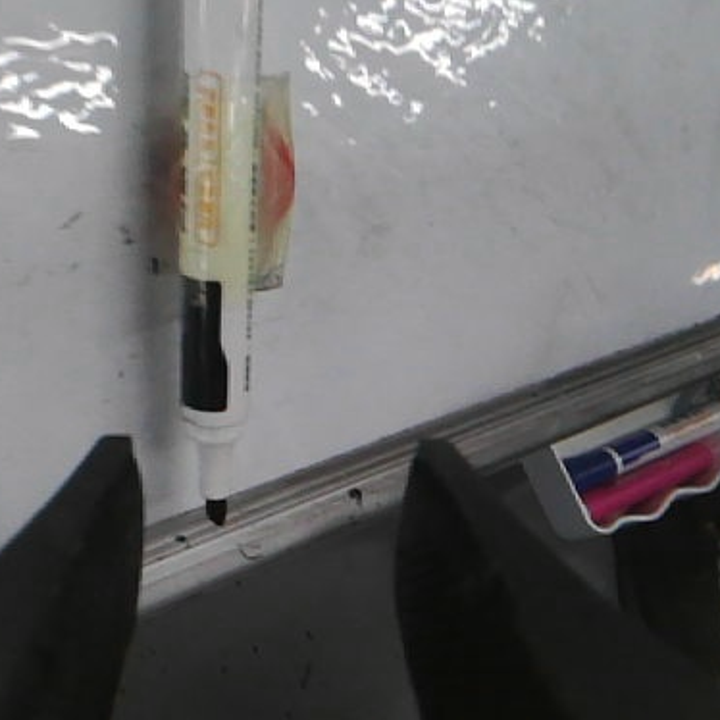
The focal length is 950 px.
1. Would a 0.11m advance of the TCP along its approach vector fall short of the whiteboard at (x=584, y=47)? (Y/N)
Y.
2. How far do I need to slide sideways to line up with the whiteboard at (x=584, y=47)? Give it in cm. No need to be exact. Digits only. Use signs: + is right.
9
